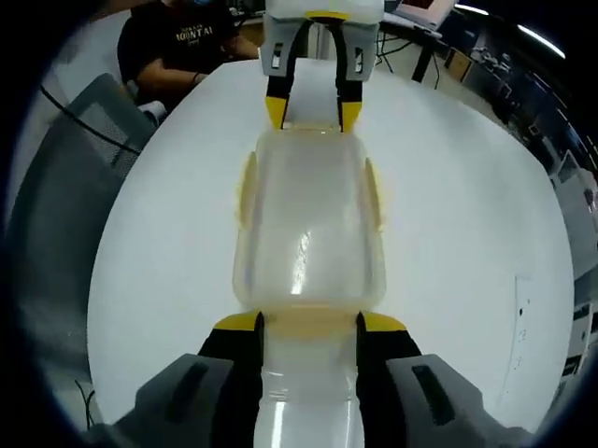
farther from camera (point <359, 161> vs point <345, 390>) = point <359, 161>
white table (x, y) = <457, 215>
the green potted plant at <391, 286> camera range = no green potted plant in view
